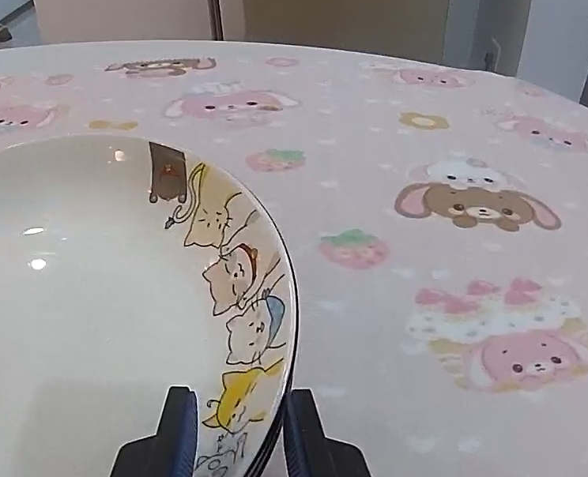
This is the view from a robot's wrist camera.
Find the depth of the spot at (329, 382). Measure in centimetres.
17.9 cm.

The spot at (72, 437) and the pink table near (517, 234): how much farther off is the second one in centimetres?
9.7 cm.

Need to know the nearer one: the spot at (251, 468) or the spot at (162, 372).
The spot at (251, 468).

Is it the spot at (229, 282) or the spot at (293, 15) that's closer to the camera?
The spot at (229, 282).

Depth estimate for the spot at (525, 452), please. Measure in centimetres.
15.6 cm.

For the log: distance between the spot at (229, 282) and the pink table near (517, 234) in centimetres?
16.5 cm.

The spot at (329, 382) from the spot at (525, 452), distance in centimetres?
8.2 cm.

